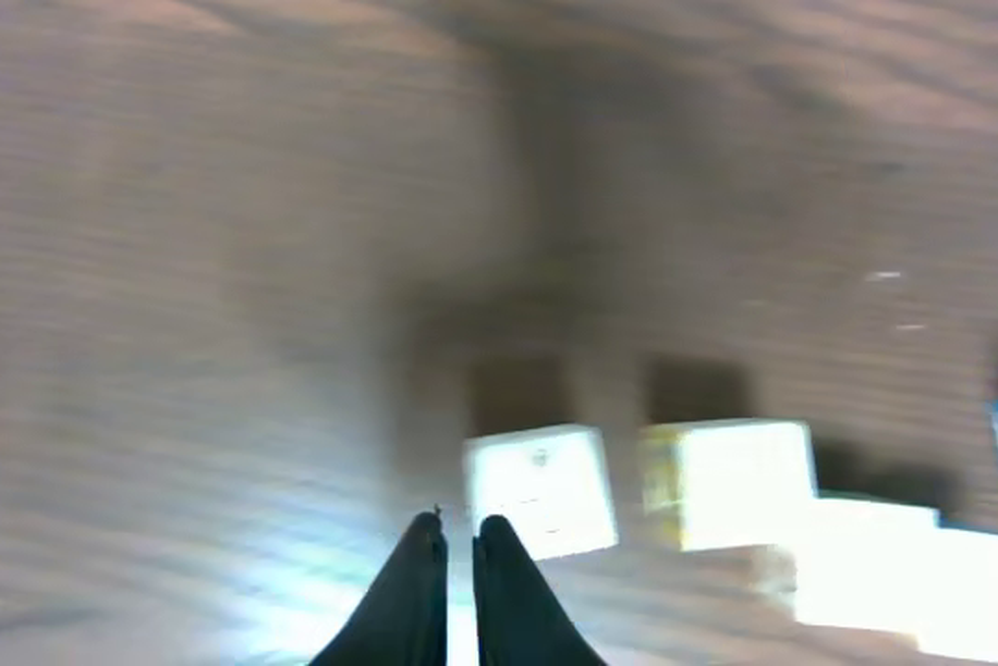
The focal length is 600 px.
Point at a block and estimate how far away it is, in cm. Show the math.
Location: (536, 470)
Opposite edges: (530, 431), (549, 558)
Size in pixels = sqrt((549 - 530)**2 + (558 - 431)**2) = 128 px
Physical size ~ 3.0 cm
Distance = focal length * physical size / size in pixels = 600 * 3.0 / 128 = 14.1 cm
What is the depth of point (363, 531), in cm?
17.5
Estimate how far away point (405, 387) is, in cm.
18.0
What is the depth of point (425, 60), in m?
0.193
